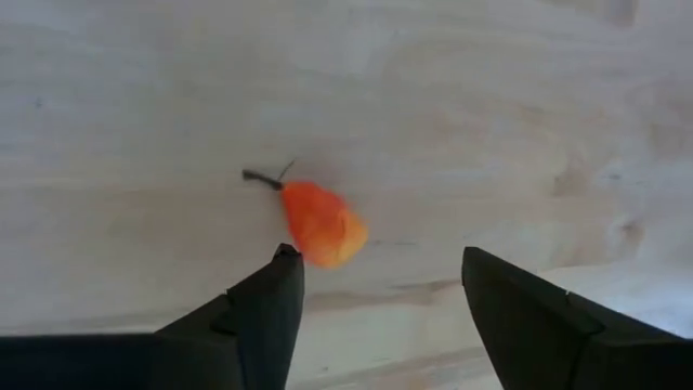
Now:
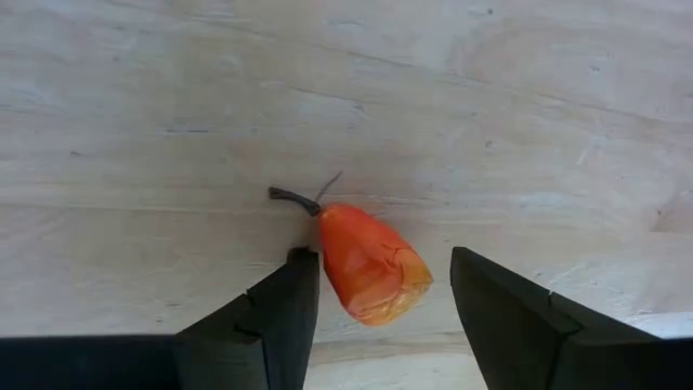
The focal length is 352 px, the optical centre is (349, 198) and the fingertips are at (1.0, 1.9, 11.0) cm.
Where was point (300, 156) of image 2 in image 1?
[264, 147]
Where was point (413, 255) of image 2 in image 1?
[354, 216]
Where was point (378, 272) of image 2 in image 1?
[328, 230]
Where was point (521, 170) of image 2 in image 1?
[440, 151]
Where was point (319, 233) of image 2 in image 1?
[283, 203]
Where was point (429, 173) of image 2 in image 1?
[366, 156]
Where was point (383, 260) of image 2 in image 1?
[332, 222]
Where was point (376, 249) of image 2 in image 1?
[326, 214]
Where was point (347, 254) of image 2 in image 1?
[304, 218]
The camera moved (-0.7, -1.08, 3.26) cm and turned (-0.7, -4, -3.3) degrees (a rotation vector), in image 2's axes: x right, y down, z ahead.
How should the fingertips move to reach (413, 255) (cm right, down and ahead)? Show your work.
Match in image 1: (354, 216)
Lens distortion: small
Without the rotation = (354, 216) rotated by (0.7, 4, 3.3) degrees = (378, 213)
Shift in y = 213 - 255 = -42 px
Pixels from centre = 213 - 198 = 15 px
Depth = (focal length * move down - pixels from centre * move ahead) / shift = (352 * (-1.08) - 15 * 3.26) / (-42) = (-380.16 - 48.9) / (-42) = -429.06 / (-42) = 10.2 cm
Right of the camera = (x - centre x) * depth / focal length = (413 - 349) * 10.2 / 352 = 1.9 cm
Down from the camera = (y - centre y) * depth / focal length = (255 - 198) * 10.2 / 352 = 1.7 cm
Offset = (right, down, depth) - fingertips = (1.9, 1.7, 10.2) - (1.0, 1.9, 11.0) = (0.9, -0.2, -0.8) cm
Between the fingers? yes
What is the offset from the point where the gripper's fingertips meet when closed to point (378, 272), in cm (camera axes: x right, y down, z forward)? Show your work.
Match in image 1: (328, 230)
Lens distortion: small
Without the rotation = (328, 230) rotated by (0.7, 4, 3.3) degrees = (351, 225)
Shift in y = 225 - 272 = -47 px
Pixels from centre = 225 - 198 = 27 px
Depth = (focal length * move down - pixels from centre * move ahead) / shift = (352 * (-1.08) - 27 * 3.26) / (-47) = (-380.16 - 88.02) / (-47) = -468.18 / (-47) = 10.0 cm
Right of the camera = (x - centre x) * depth / focal length = (378 - 349) * 10.0 / 352 = 0.8 cm
Down from the camera = (y - centre y) * depth / focal length = (272 - 198) * 10.0 / 352 = 2.1 cm
Offset = (right, down, depth) - fingertips = (0.8, 2.1, 10.0) - (1.0, 1.9, 11.0) = (-0.2, 0.2, -1.0) cm
Between the fingers? yes
